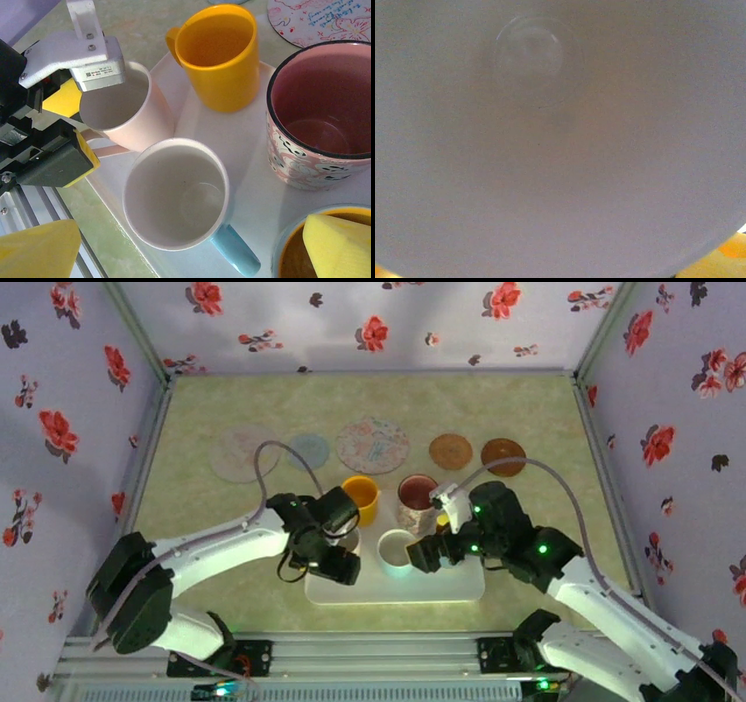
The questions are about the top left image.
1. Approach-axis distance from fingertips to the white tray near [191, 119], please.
8.6 in
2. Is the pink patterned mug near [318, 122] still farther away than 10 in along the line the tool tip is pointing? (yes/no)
No
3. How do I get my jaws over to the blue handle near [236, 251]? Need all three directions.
Right by 1.2 in, down by 2.2 in and forward by 1.3 in
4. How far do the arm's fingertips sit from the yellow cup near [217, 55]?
9.7 in
